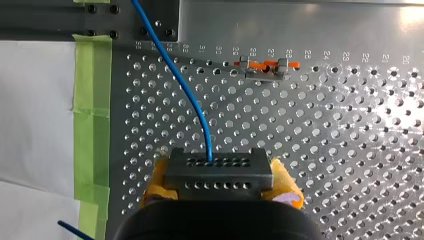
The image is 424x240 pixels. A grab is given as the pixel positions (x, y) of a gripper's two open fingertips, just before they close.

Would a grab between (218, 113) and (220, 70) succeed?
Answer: No

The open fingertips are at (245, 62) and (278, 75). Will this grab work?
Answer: No

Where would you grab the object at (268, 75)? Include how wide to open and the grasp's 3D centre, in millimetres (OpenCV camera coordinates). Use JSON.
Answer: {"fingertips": [[265, 92], [270, 46]], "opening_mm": 32, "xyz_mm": [39, -42, 214]}

